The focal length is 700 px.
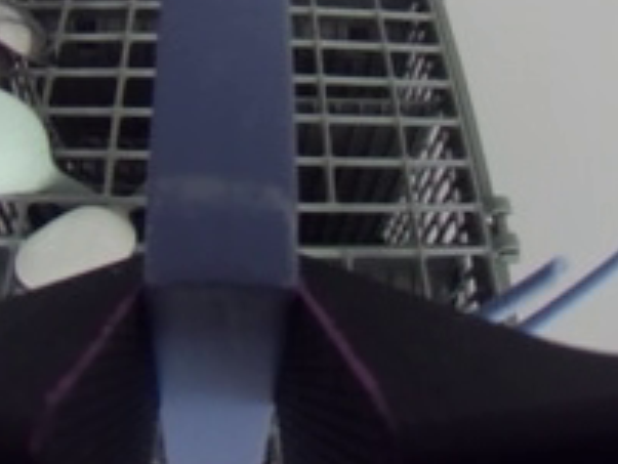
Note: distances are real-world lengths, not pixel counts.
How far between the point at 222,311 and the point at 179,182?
0.01 m

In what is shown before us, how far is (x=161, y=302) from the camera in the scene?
7.5cm

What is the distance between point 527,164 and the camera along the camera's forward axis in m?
0.36

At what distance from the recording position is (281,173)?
0.08 m

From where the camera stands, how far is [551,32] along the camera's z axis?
42.0 cm

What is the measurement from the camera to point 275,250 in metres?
0.07

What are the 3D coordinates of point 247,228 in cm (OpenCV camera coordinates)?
(-0.7, 0.0, 7.5)

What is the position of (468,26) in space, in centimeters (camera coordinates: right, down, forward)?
(10.0, -12.2, 40.7)

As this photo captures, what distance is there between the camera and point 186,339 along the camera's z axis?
0.08 metres

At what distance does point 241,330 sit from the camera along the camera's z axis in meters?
0.08

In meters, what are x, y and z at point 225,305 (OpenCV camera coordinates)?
(-0.009, 0.008, 0.076)

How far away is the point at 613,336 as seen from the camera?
12.76 inches

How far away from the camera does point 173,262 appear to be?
73 millimetres
